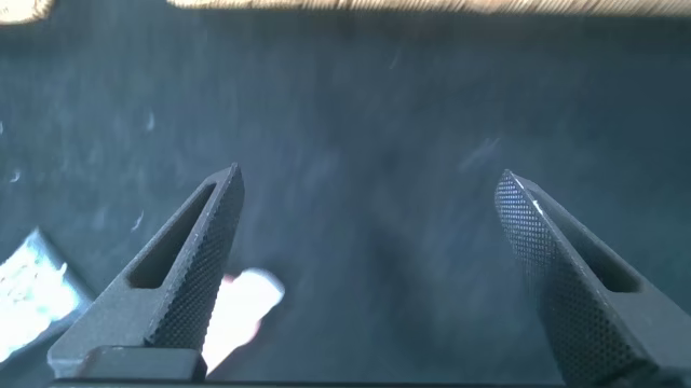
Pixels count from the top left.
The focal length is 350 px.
Does pixel (x=571, y=125) fall at a range of less than 13 cm from the camera? (yes/no) Answer: No.
For this image, determine the depth of pixel (x=188, y=79). Measure in cm. No need to be exact. Just the number. Answer: 23
Can you estimate how far pixel (x=590, y=244) is from pixel (x=571, y=125) (cm)? No need to be exact. Just the number. Answer: 13
Please tell me the depth of pixel (x=676, y=157) as seen from the camera. Measure in cm. No need to be exact. Just the number. Answer: 19
Find the distance between pixel (x=73, y=123) and the camera. Measure in cm. No need to be exact. Just the number. Answer: 25
Tell me the distance from the viewpoint to pixel (x=580, y=241). Measure in cm. No need to be exact. Just the number. Answer: 10
Checking: how far is pixel (x=529, y=207) from my camera right now (cm)? No need to be exact. Just the number. Answer: 11
